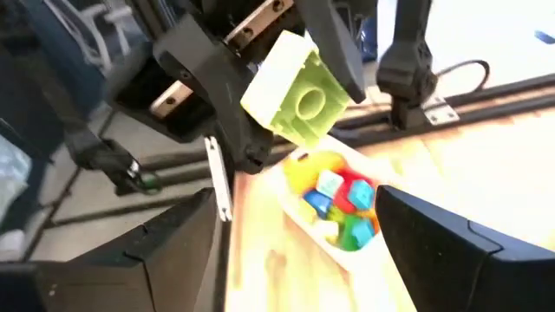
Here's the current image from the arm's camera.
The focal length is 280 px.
How far forward until the jaws are level with the red block at 351,176, in cm? No need to be exact. 33 centimetres
How should I move, left or right, to get my gripper in line with the red block at 351,176? right
